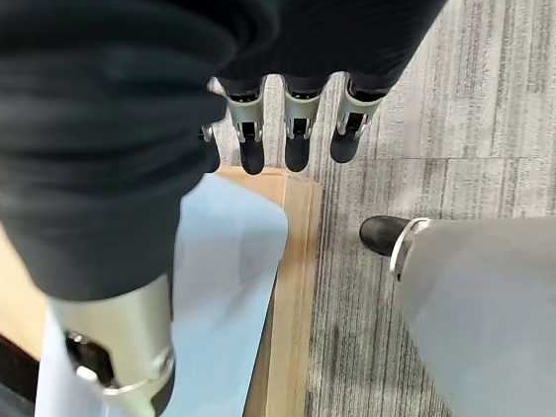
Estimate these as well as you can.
The spot at pixel (x=375, y=137) appears at a camera distance of 55.9cm.
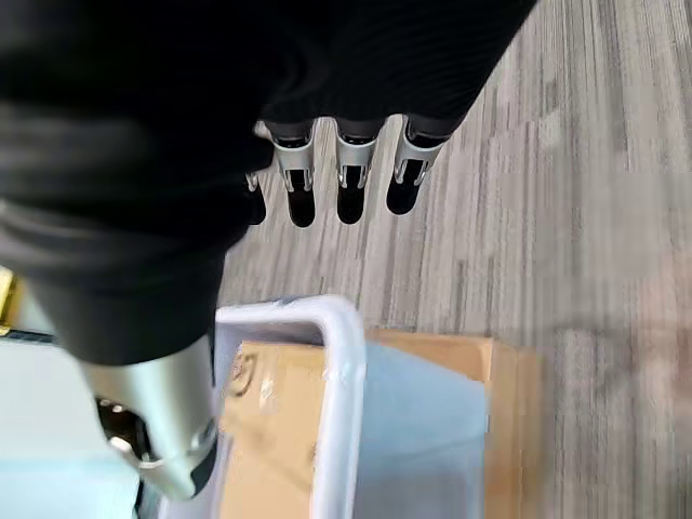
The spot at pixel (x=477, y=255) appears at a camera distance of 61.1cm.
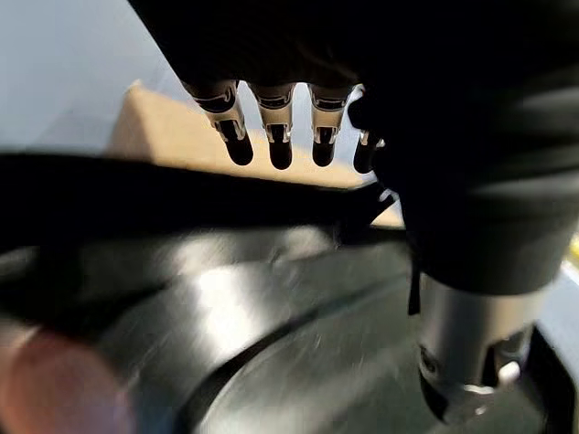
The spot at pixel (x=321, y=380) appears at a camera distance of 16.6cm.
